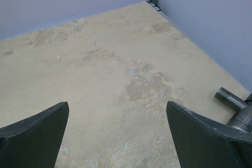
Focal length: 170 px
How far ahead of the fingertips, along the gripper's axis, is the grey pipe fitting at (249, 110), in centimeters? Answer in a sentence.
Depth-wise, along the approach, the grey pipe fitting at (249, 110) lies in front of the fingers by 3.9 centimeters.
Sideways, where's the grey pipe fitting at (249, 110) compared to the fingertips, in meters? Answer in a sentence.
The left-right offset of the grey pipe fitting at (249, 110) with respect to the end effector is 0.180 meters to the right.
